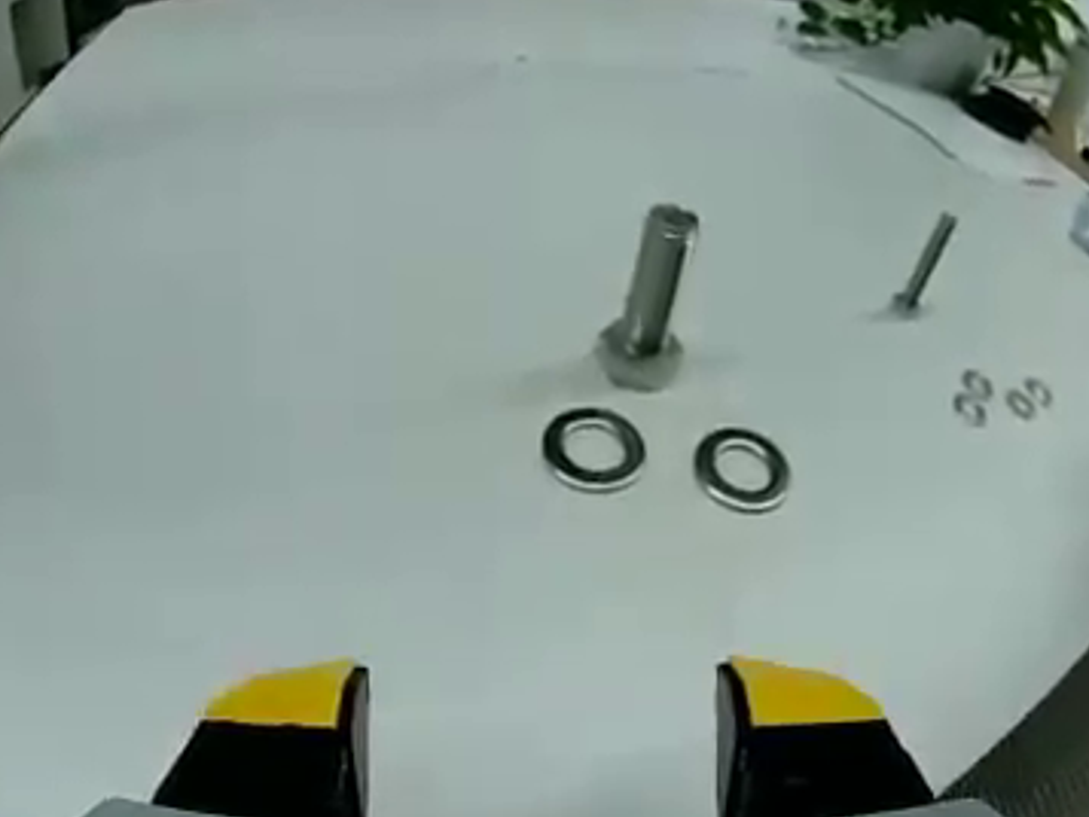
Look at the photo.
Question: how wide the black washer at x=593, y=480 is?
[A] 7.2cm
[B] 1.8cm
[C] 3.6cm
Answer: [C] 3.6cm

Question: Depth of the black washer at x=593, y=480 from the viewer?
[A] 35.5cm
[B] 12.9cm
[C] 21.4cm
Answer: [C] 21.4cm

